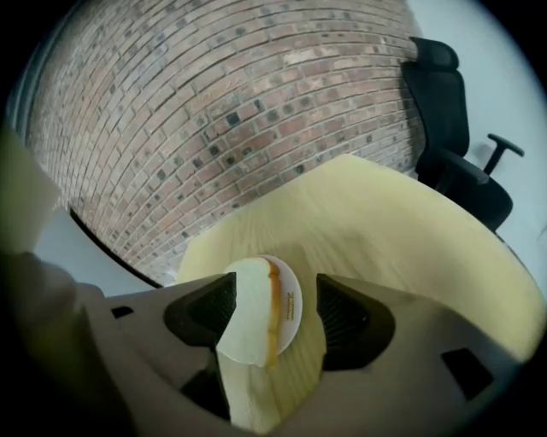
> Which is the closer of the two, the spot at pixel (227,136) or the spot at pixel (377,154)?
Out of the spot at pixel (227,136) and the spot at pixel (377,154), closest to the camera is the spot at pixel (227,136).
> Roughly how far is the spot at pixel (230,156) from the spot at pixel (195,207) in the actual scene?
The Euclidean distance from the spot at pixel (230,156) to the spot at pixel (195,207) measures 30.6 cm.
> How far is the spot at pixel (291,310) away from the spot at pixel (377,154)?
The direct distance between the spot at pixel (291,310) and the spot at pixel (377,154) works out to 81.6 cm.
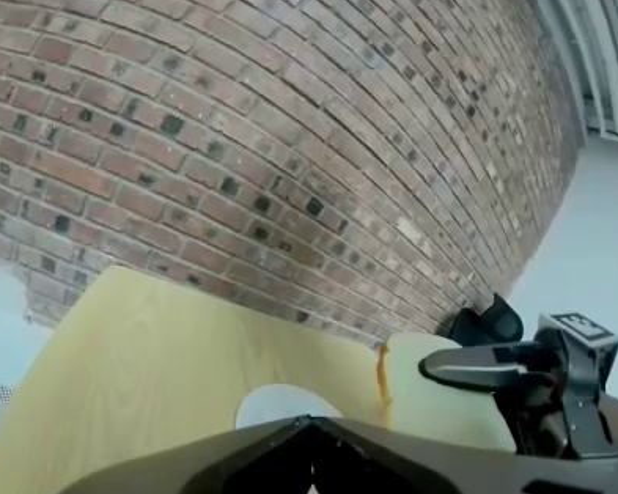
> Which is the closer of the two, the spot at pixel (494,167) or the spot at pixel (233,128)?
Out of the spot at pixel (494,167) and the spot at pixel (233,128), closest to the camera is the spot at pixel (233,128).
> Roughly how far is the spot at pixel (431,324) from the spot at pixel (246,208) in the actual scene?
The Euclidean distance from the spot at pixel (431,324) to the spot at pixel (246,208) measures 94.5 cm.
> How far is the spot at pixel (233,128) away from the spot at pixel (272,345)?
The direct distance between the spot at pixel (233,128) and the spot at pixel (272,345) works out to 47.5 cm.
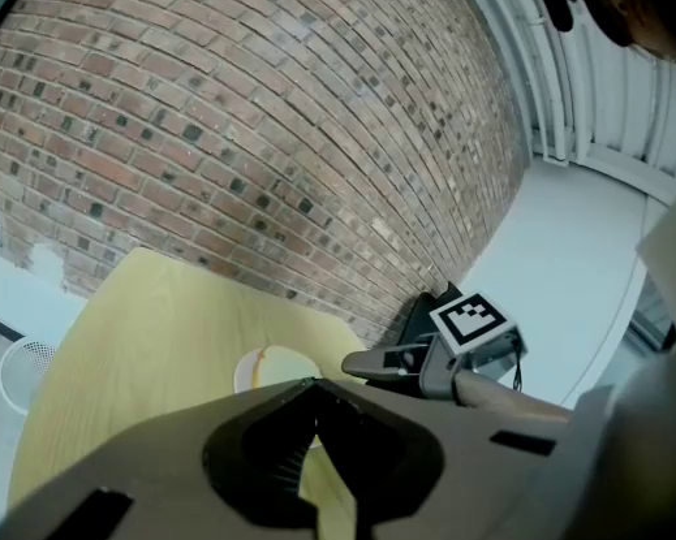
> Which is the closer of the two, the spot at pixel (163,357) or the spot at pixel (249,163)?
Out of the spot at pixel (163,357) and the spot at pixel (249,163), closest to the camera is the spot at pixel (163,357).
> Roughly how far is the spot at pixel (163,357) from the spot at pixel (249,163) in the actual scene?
The Euclidean distance from the spot at pixel (163,357) to the spot at pixel (249,163) measures 51.5 cm.
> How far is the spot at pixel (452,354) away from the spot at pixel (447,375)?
The direct distance between the spot at pixel (452,354) and the spot at pixel (447,375) works out to 1.9 cm.
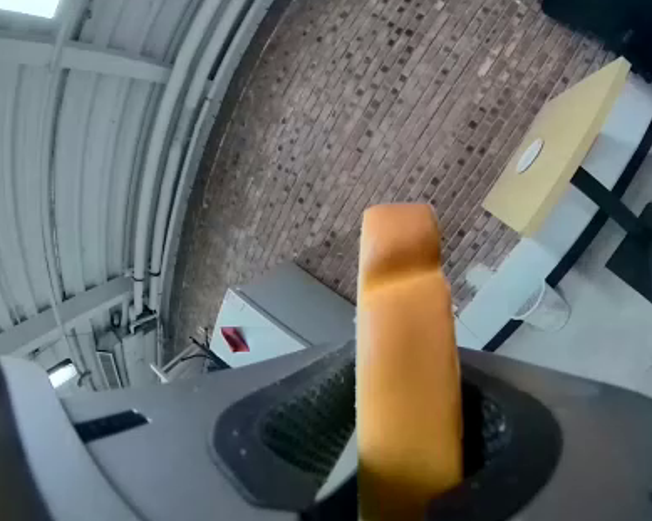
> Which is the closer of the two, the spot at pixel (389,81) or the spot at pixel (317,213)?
Out of the spot at pixel (389,81) and the spot at pixel (317,213), closest to the camera is the spot at pixel (389,81).
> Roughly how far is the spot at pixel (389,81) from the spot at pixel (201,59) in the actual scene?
The Euclidean distance from the spot at pixel (389,81) to the spot at pixel (201,59) measures 124.2 cm.
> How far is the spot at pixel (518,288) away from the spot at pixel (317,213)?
The direct distance between the spot at pixel (518,288) and the spot at pixel (317,213) works out to 139.5 cm.
